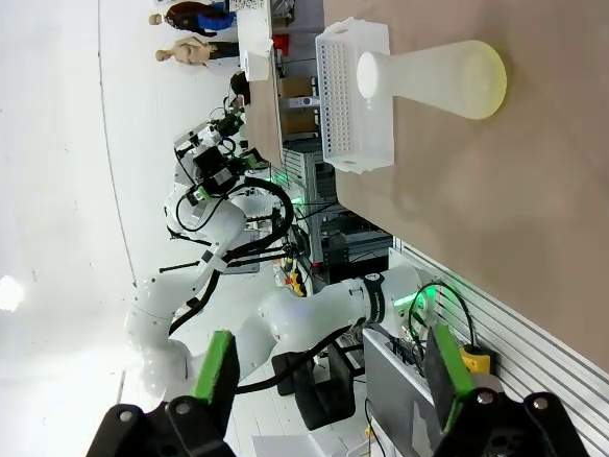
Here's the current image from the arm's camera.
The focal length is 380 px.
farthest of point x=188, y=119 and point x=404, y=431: Point x=188, y=119
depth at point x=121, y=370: 2.91 metres
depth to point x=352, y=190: 0.93 metres
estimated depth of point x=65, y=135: 3.11 metres
